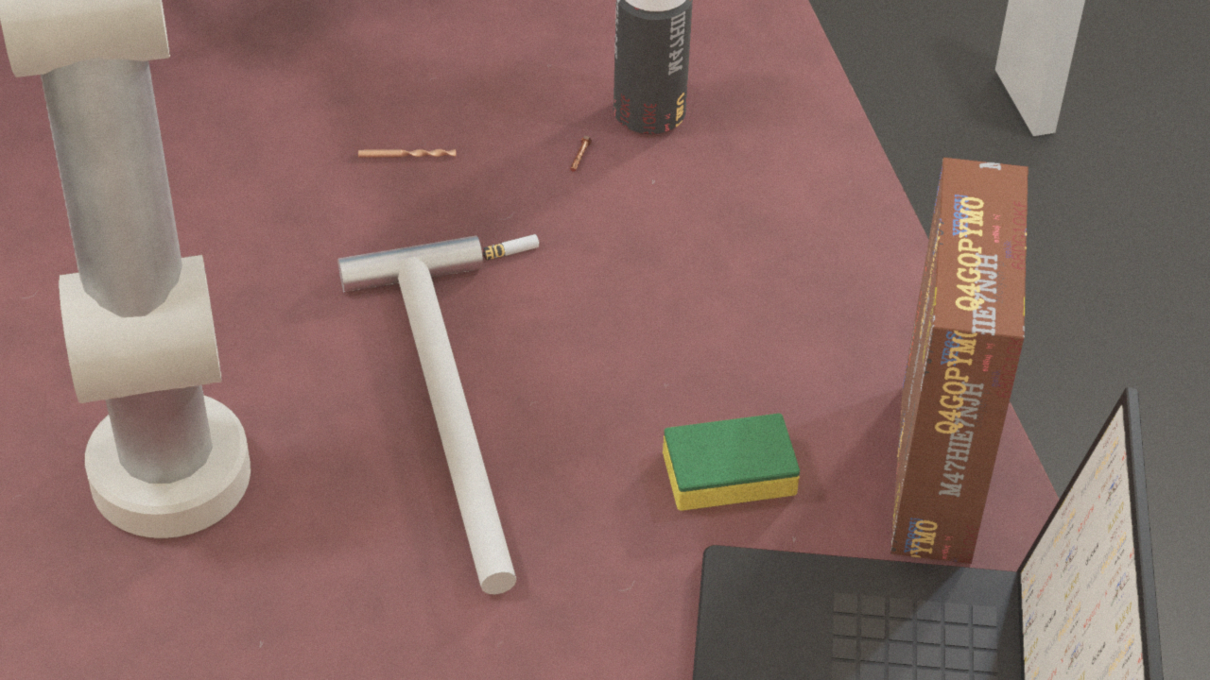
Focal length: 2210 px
Find the distance between the hammer at (443,384) and the camera.
[A] 2.79 m [B] 1.63 m
B
What's the camera depth reading for the spot at (296,150)?
[A] 1.83 m [B] 0.92 m [C] 3.67 m
A
Looking at this photo, what's the depth of the sponge at (730,461)?
[A] 5.87 m [B] 1.58 m [C] 3.04 m
B
Along the viewing direction, how far away is the spot at (780,494)?
[A] 1.59 m [B] 0.88 m
A
